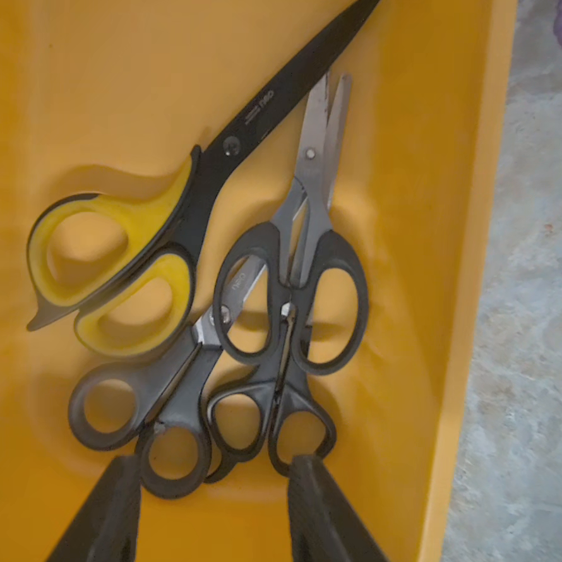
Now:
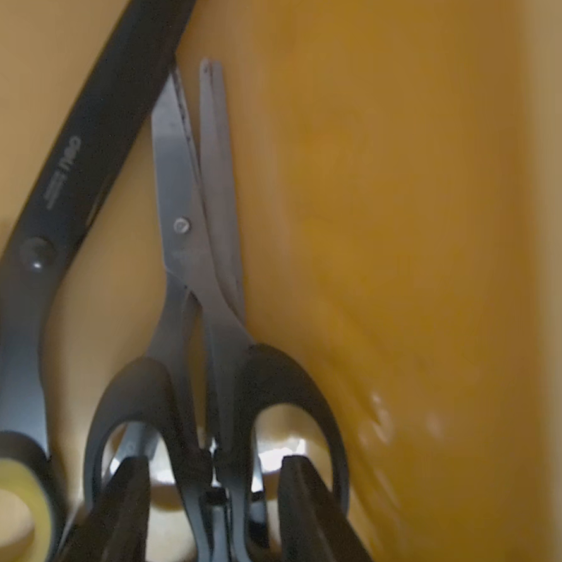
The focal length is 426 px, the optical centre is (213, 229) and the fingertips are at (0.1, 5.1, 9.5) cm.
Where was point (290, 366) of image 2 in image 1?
[348, 247]
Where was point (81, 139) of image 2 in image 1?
[274, 93]
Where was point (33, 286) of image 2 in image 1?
[221, 165]
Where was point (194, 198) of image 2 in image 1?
[321, 141]
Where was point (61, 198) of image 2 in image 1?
[253, 121]
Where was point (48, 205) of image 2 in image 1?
[246, 122]
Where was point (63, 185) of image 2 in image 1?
[257, 114]
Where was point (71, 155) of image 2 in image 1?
[266, 99]
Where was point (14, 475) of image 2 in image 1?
[178, 266]
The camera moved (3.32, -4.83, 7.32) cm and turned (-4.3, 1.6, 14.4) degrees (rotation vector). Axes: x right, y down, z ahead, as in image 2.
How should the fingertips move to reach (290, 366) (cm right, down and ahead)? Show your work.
In image 1: (348, 247)
Lens distortion: small
With the camera's turn undone = (348, 247) rotated by (4.3, -1.6, -14.4) degrees = (332, 183)
Disparity in y = 183 − 366 = -183 px
Pixels from centre = 183 − 229 = -46 px
Depth = (focal length × move down − pixels from centre × move ahead) ÷ disparity = (426 × (-4.83) − (-46) × 7.32) ÷ (-183) = (-2057.58 − (-336.72)) ÷ (-183) = -1720.86 ÷ (-183) = 9.4 cm
Right of the camera ≈ 1.7 cm
Down from the camera ≈ 2.8 cm
From the fingertips = (right, down, depth) − fingertips = (1.7, 2.8, 9.4) − (0.1, 5.1, 9.5) = (1.6, -2.3, -0.1) cm
If I closed now, would that point be between the fingertips? no
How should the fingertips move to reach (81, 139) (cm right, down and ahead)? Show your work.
In image 1: (274, 93)
Lens distortion: small
With the camera's turn undone = (274, 93) rotated by (4.3, -1.6, -14.4) degrees = (223, 48)
Disparity in x = 223 − 81 = 142 px
Pixels from centre = 223 − 213 = 10 px
Depth = (focal length × move right − pixels from centre × move ahead) ÷ disparity = (426 × 3.32 − 10 × 7.32) ÷ 142 = (1414.32 − 73.2) ÷ 142 = 1341.12 ÷ 142 = 9.4 cm
Right of the camera ≈ -2.9 cm
Down from the camera ≈ -1.8 cm
From the fingertips = (right, down, depth) − fingertips = (-2.9, -1.8, 9.4) − (0.1, 5.1, 9.5) = (-3.0, -6.9, -0.1) cm
If I closed now, would that point be between the fingertips? no
